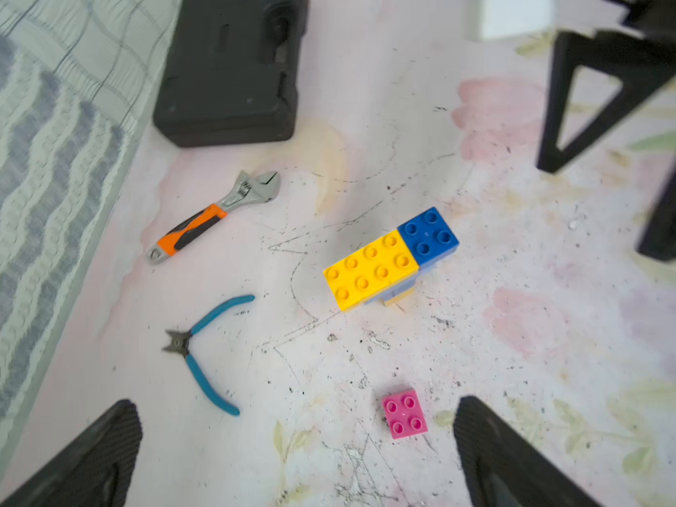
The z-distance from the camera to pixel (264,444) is 341 millimetres.
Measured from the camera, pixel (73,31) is 375 millimetres away.
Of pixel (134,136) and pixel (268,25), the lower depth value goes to pixel (268,25).
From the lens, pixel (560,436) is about 313 millimetres away.
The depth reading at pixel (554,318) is 336 millimetres.
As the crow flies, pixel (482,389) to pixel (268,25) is 458 millimetres.
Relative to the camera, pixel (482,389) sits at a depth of 329 millimetres.
